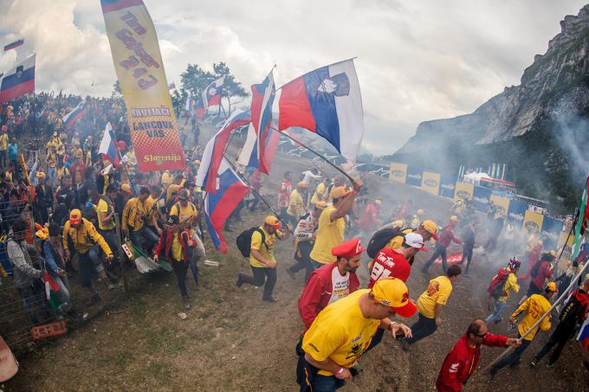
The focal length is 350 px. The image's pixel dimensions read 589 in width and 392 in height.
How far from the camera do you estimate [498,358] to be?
549cm

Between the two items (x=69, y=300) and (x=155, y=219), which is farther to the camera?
(x=155, y=219)

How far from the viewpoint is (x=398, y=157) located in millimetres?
49156

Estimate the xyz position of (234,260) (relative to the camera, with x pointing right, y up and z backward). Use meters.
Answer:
(-1.68, -1.82, -9.86)

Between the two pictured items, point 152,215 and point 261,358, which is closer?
point 261,358

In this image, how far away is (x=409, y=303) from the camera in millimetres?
3068

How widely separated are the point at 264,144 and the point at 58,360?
4955 millimetres

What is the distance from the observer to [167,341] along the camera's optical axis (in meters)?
6.36

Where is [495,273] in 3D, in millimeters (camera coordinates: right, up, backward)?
(7187, -2751, -12578)

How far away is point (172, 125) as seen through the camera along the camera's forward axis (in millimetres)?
7629

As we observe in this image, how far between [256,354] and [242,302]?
1.95 metres

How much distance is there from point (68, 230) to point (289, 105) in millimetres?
5119

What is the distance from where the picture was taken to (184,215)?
7609mm

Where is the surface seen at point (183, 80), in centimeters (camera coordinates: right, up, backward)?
(-1395, 1444, -4419)

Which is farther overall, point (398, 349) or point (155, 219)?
point (155, 219)

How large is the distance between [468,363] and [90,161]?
15.0 m

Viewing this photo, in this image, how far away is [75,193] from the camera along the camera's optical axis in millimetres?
10930

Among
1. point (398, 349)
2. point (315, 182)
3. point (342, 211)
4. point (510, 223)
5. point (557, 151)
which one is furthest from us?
point (557, 151)

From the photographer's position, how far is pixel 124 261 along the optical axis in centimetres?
855

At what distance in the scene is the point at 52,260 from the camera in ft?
21.5

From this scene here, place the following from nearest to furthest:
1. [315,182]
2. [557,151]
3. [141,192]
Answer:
1. [141,192]
2. [315,182]
3. [557,151]

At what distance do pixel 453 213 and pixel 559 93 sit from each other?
18.8 metres

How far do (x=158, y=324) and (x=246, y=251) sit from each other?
2.16m
